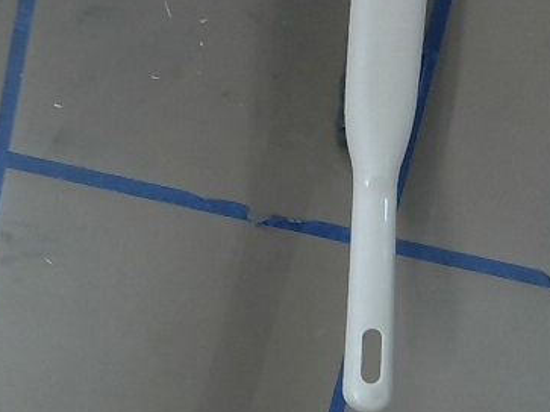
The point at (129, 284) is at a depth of 43.0cm.
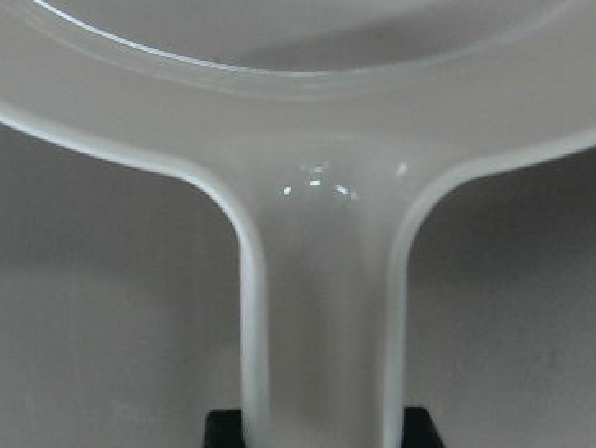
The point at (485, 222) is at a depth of 21.3cm.
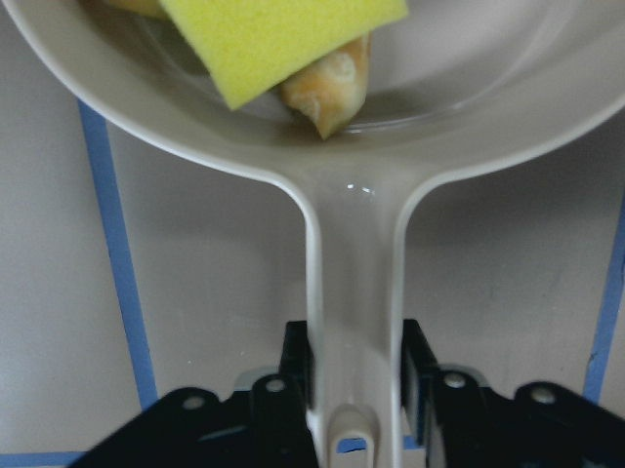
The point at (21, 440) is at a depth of 24.7cm.
